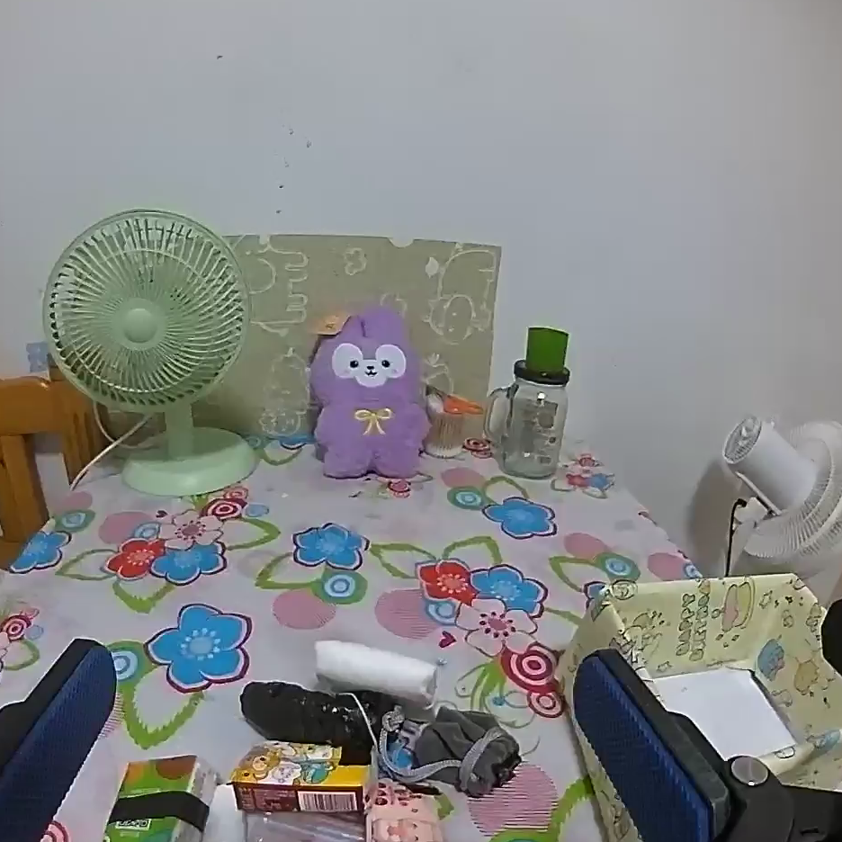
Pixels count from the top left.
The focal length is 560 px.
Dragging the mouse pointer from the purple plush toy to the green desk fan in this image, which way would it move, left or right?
Left
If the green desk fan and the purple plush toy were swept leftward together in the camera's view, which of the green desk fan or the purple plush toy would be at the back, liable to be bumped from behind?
The purple plush toy
